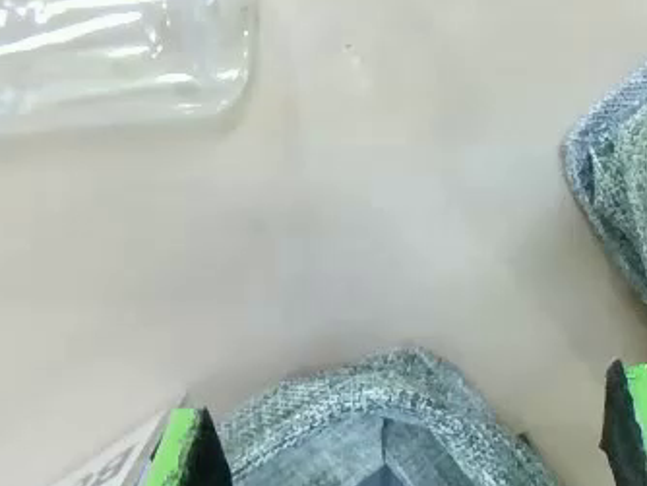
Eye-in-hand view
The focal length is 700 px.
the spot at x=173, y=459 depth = 0.12m
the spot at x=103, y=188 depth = 0.28m
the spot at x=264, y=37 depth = 0.27m
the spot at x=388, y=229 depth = 0.25m
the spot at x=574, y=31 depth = 0.24m
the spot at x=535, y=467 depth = 0.18m
